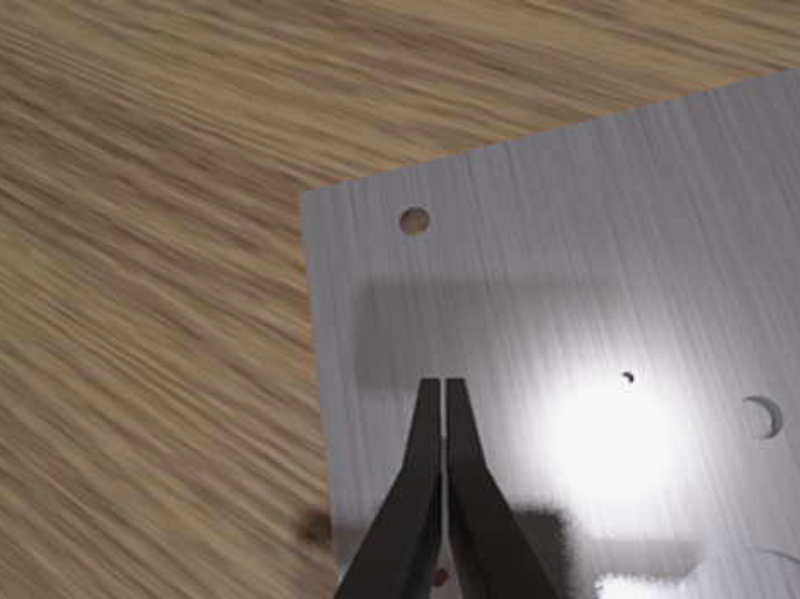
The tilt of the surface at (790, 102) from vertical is 90 deg.
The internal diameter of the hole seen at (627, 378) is 0.4 cm.
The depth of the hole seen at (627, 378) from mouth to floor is 0.6 cm.
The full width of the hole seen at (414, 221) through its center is 1.1 cm.
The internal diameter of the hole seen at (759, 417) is 1.2 cm.
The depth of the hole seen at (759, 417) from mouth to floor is 0.6 cm.
